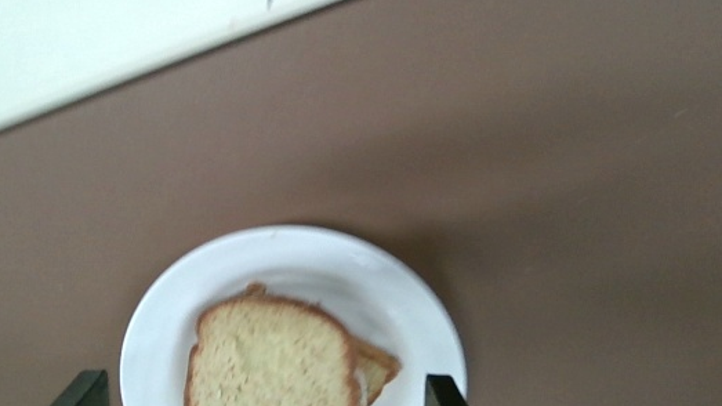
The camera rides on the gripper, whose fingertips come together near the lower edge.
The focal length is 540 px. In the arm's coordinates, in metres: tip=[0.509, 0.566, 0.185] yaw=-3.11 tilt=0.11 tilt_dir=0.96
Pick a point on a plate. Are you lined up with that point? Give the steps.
Plate: pixel (160, 334)
Going straight down, the gripper lands at: (304, 234)
Offset right in the image ≈ -0.097 m
Offset up in the image ≈ -0.073 m
Image right, in the arm's axes = (cos(yaw), sin(yaw)) = (cos(-3.11), sin(-3.11)) = (-1.000, -0.032)
Image up, in the arm's axes = (-sin(yaw), cos(yaw)) = (0.032, -1.000)
Move = offset right * image right + offset up * image up = -0.097 * (-1.000, -0.032) + (-0.073) * (0.032, -1.000) = (0.095, 0.076) m
Goal = tip + move = (0.509, 0.566) + (0.095, 0.076) = (0.604, 0.642) m
Distance to move = sqrt(0.095^2 + 0.076^2) = 0.122 m
Lined up (within 0.02 m)? 0.122 >= 0.02, so no
